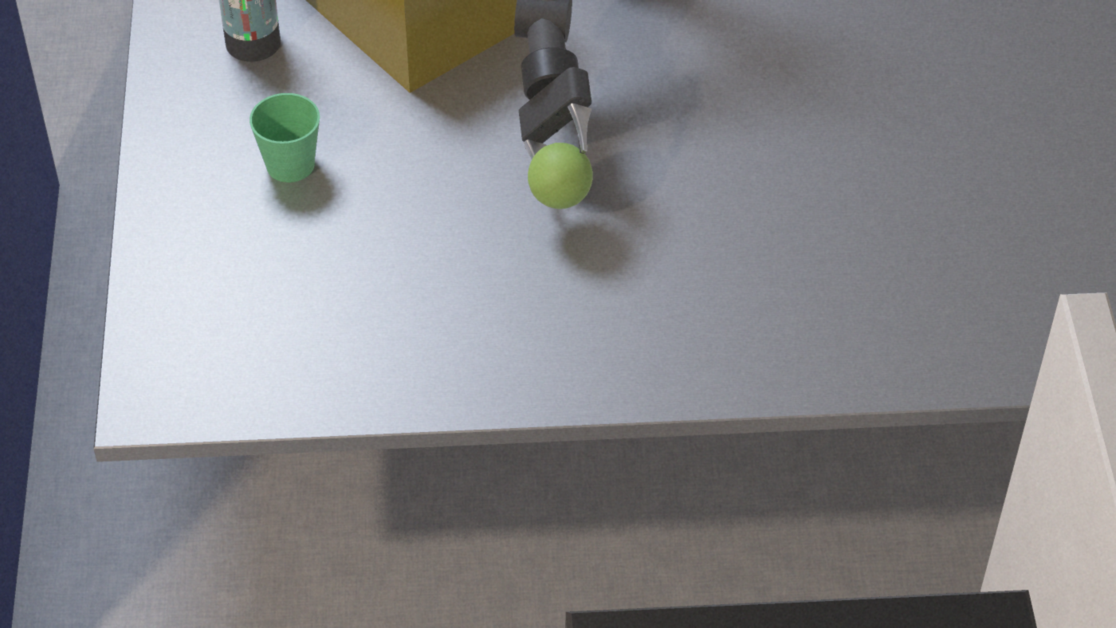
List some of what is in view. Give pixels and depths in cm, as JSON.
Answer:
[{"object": "cup", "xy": [286, 135], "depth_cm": 300.6}]

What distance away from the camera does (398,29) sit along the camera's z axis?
9.903ft

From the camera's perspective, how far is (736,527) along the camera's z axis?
3.390 m

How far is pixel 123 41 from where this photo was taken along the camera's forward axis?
13.269ft

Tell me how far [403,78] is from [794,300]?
2.051 feet

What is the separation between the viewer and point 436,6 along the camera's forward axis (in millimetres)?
3013

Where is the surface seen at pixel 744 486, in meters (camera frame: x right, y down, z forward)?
(0.279, 0.259, 3.438)

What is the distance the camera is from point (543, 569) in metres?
3.341

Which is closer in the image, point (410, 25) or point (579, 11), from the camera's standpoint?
point (410, 25)

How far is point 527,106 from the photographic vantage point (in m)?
2.952

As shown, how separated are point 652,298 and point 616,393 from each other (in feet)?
0.515

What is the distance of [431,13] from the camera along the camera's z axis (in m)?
3.015

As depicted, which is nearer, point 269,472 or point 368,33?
point 368,33

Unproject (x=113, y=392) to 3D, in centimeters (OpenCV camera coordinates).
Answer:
(-53.5, 9.4, 276.1)

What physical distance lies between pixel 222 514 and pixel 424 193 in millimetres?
703

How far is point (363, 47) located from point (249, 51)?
0.503 feet

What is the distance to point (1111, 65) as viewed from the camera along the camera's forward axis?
313.1 cm

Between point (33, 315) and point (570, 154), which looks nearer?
point (570, 154)
